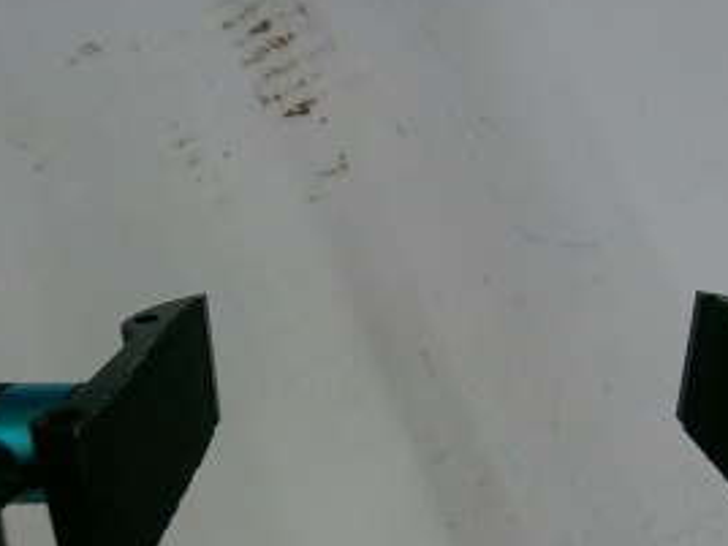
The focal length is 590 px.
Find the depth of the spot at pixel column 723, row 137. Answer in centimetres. 27.3 cm.
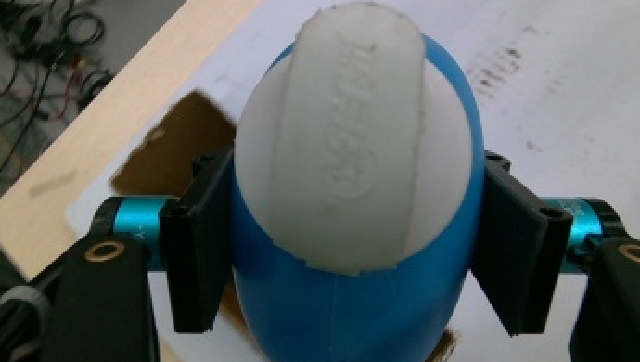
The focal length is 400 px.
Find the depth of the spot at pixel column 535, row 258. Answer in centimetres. 7.7 cm.
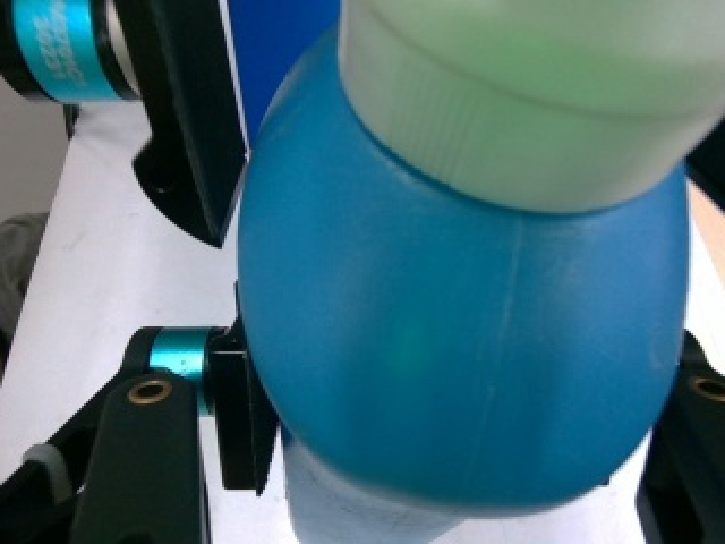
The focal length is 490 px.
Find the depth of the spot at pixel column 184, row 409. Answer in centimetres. 6.0 cm.
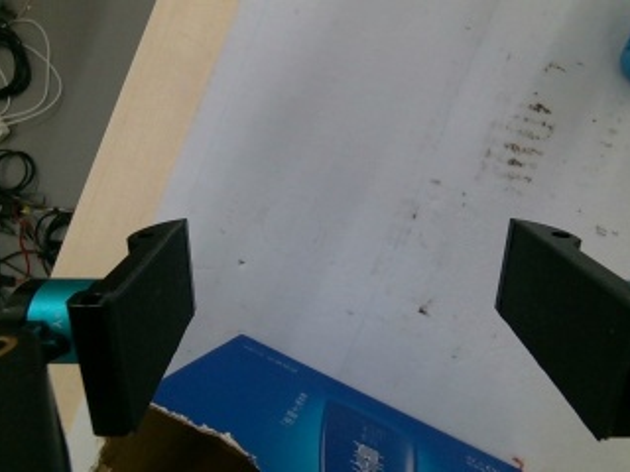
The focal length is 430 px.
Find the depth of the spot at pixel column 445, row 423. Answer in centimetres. 33.7 cm.
